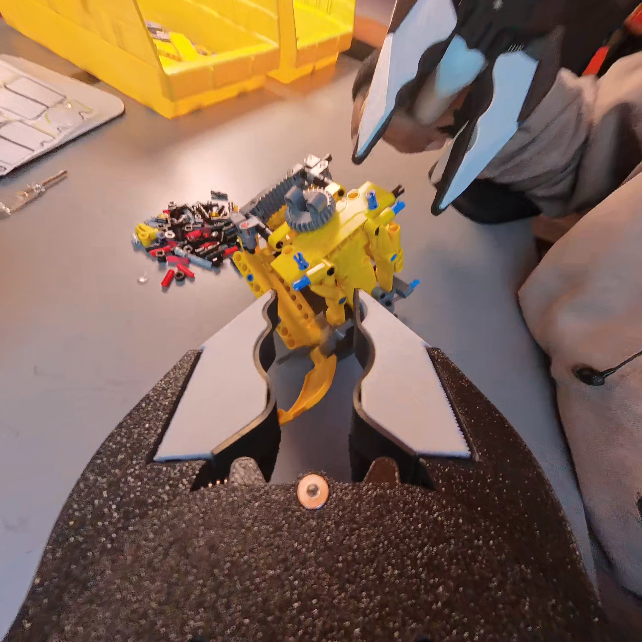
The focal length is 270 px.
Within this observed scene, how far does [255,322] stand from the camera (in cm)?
10.7

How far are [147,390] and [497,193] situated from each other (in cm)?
44.5

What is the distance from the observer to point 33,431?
0.148m

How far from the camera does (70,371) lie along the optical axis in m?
0.167

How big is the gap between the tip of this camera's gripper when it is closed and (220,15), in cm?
50.2

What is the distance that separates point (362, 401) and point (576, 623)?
49 mm

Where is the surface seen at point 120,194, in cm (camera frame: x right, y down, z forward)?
(-18.4, -11.6, 24.7)

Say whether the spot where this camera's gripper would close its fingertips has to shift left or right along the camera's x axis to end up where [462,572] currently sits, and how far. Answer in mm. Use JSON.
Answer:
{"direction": "right", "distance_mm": 22}

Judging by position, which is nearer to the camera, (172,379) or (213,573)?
(213,573)

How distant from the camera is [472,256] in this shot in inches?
12.28

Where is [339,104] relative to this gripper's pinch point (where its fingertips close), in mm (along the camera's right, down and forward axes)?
(30, -340, 288)

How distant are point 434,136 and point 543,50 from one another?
0.238 feet

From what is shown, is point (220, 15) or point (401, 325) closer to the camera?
point (401, 325)

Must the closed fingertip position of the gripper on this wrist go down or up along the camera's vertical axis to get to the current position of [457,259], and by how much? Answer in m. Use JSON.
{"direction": "up", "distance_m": 0.055}

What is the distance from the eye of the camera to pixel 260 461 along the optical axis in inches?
6.42

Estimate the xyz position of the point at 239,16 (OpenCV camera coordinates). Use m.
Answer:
(-0.114, -0.423, 0.375)

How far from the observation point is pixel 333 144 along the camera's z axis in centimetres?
37.2

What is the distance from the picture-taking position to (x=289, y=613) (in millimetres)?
39

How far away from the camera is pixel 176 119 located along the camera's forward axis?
1.063 feet

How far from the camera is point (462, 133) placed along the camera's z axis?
0.515ft

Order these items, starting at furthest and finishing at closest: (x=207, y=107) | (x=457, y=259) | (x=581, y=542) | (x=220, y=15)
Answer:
(x=220, y=15) → (x=207, y=107) → (x=457, y=259) → (x=581, y=542)

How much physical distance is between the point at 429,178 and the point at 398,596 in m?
0.443

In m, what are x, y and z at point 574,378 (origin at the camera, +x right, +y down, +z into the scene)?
(0.210, 0.048, 0.223)

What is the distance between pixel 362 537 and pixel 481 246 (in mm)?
359

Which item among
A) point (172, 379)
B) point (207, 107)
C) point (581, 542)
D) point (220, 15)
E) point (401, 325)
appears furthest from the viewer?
point (220, 15)

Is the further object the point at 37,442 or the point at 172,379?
the point at 37,442

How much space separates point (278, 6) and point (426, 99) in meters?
0.327
